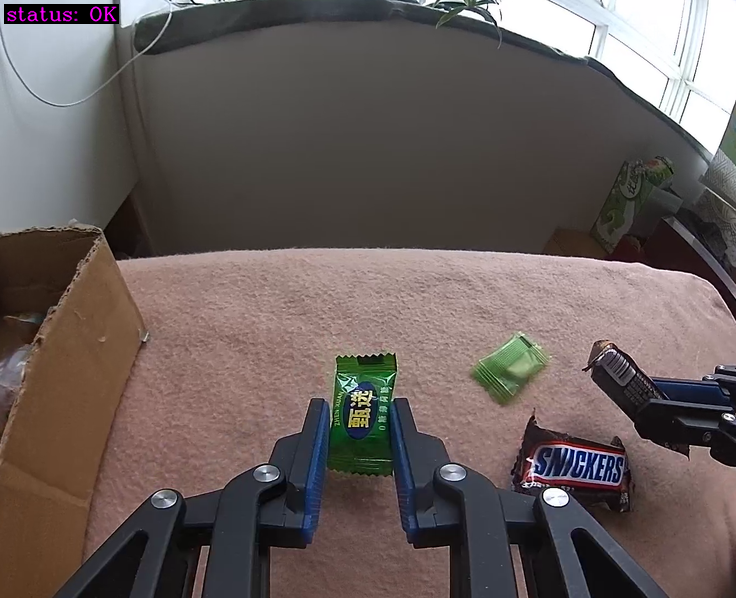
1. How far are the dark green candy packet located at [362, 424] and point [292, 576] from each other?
about 2.5 inches
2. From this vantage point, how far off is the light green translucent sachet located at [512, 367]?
about 6.2 inches
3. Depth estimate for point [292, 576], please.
about 3.5 inches
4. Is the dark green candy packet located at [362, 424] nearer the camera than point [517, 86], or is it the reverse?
the dark green candy packet located at [362, 424]
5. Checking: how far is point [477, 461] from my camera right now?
about 5.0 inches
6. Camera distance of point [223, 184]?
about 22.6 inches
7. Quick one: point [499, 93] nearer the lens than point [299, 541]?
nope
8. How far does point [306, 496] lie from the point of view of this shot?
about 2.8 inches
